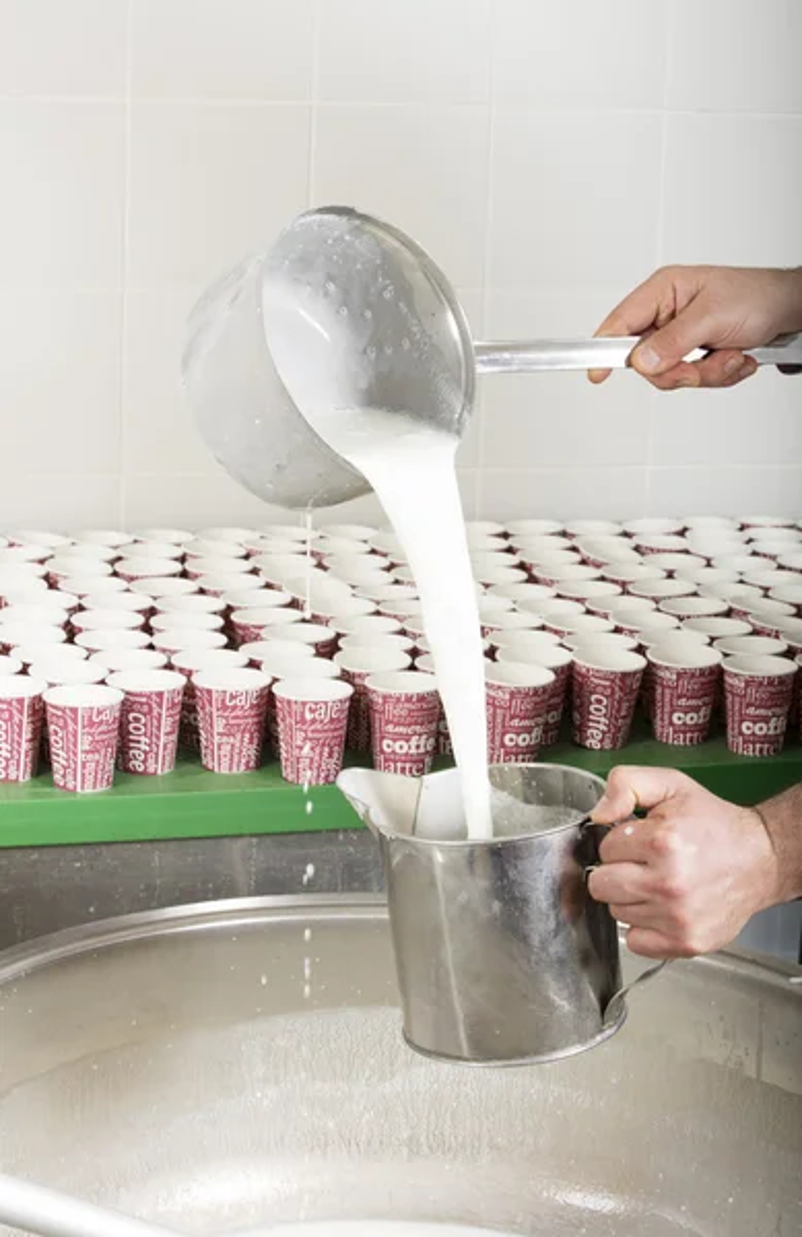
The paper cup at x=83, y=737 sits 2.12 m from the camera.
The span of the stainless steel jug at x=495, y=914 from edge to edge is 0.13 m.
The overall length of the paper cup at x=83, y=737 works out to 0.08 m.
